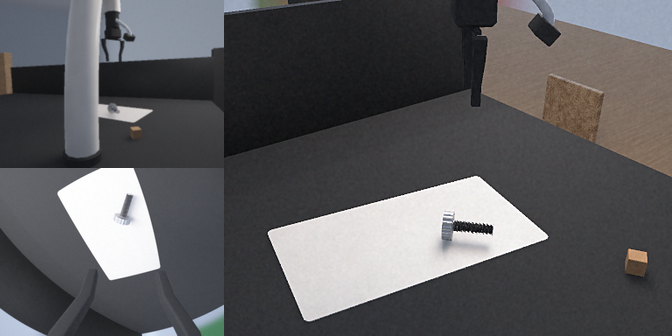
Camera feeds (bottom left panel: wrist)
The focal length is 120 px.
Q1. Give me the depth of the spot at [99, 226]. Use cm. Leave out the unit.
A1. 35.3

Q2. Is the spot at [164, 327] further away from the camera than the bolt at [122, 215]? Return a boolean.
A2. True

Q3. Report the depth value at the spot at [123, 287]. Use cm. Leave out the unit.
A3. 53.5

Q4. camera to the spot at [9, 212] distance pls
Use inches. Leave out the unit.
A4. 12.6

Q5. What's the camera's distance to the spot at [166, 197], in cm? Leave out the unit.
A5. 27.9

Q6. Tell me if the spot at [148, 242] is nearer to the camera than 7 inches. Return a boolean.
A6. False

